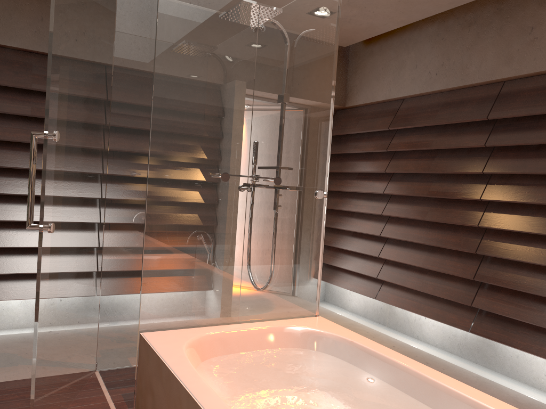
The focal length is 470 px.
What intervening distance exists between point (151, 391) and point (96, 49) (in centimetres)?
163

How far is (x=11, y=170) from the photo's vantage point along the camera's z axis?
3.41m

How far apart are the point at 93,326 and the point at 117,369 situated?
1.14 ft

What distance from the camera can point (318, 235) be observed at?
7.71 feet

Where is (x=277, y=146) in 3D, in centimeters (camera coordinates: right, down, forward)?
(2, -27, 220)

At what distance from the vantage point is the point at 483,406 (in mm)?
1470

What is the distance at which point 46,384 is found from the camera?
6.47ft

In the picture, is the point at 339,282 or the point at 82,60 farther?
the point at 339,282

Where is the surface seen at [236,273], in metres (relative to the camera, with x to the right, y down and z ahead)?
(-0.17, 0.31, 2.14)

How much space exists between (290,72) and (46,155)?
1.12 metres

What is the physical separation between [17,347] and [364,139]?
3306 millimetres

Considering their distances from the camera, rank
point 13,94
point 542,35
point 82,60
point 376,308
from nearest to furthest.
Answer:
1. point 82,60
2. point 542,35
3. point 13,94
4. point 376,308

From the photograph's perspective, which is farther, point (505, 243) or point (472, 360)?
point (472, 360)

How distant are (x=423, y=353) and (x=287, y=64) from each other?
7.77 ft

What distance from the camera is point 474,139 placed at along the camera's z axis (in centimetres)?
341

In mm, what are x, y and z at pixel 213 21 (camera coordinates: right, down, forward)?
(-253, -778, 2010)

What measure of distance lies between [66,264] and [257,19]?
139 cm

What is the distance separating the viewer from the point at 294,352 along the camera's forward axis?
6.75 ft

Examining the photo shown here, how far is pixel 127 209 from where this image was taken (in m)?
2.75

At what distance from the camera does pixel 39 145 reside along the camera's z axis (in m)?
3.50

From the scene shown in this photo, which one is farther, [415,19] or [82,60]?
[415,19]

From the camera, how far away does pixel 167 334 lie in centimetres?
193

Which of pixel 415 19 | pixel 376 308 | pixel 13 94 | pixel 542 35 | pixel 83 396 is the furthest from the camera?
pixel 376 308
